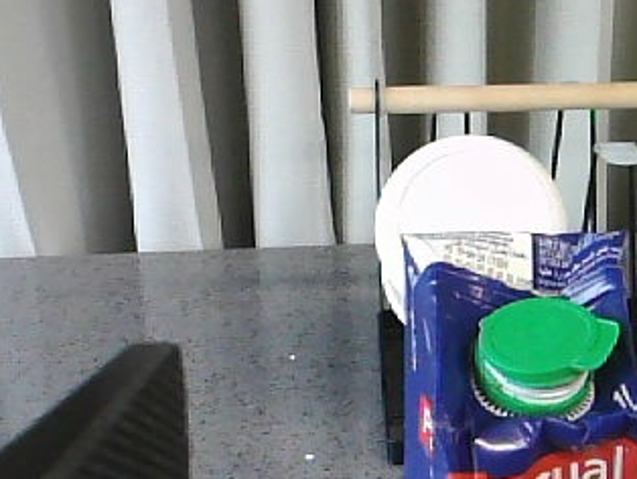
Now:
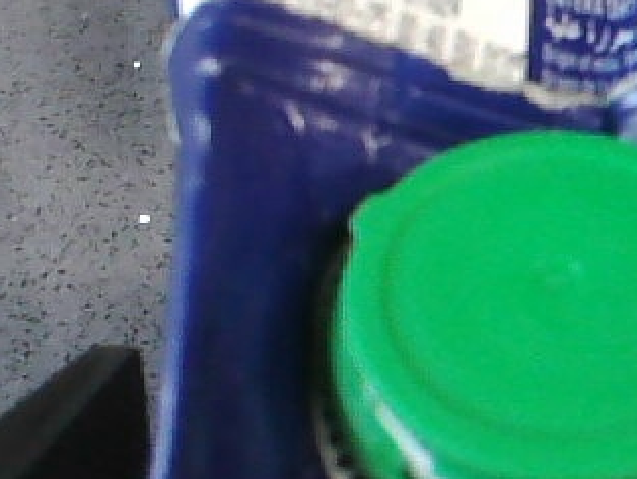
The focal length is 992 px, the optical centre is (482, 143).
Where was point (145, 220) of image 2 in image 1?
[310, 457]
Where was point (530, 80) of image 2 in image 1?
[533, 288]
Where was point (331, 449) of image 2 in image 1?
[479, 389]
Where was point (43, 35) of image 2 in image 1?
[227, 341]
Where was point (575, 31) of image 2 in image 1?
[549, 272]
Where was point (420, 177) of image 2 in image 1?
[500, 312]
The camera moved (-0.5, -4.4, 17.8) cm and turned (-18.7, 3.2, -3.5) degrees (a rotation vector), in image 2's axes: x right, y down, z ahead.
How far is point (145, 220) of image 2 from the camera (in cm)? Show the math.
Same point in image 1: (310, 457)
Lens distortion: small
Corrected for the turn = (310, 457) rotated by (18.7, -3.2, 3.5) degrees = (252, 113)
Parallax in x = 252 - 145 = 107 px
Pixels from centre = 252 - 482 = -230 px
Depth = (focal length · move right - pixels from centre · move ahead) / parallax = (992 · (-0.5) - (-230) · 17.8) / 107 = (-496 - (-4094)) / 107 = 3598 / 107 = 33.6 cm
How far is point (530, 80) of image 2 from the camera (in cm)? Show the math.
Same point in image 1: (533, 288)
Lens distortion: small
Corrected for the turn = (533, 288) rotated by (18.7, -3.2, 3.5) degrees = (478, -37)
Parallax in y = -37 - 80 = -117 px
Pixels from centre = -37 - 143 = -180 px
Depth = (focal length · move down - pixels from centre · move ahead) / parallax = (992 · (-4.4) - (-180) · 17.8) / (-117) = (-4364.8 - (-3204)) / (-117) = -1160.8 / (-117) = 9.9 cm
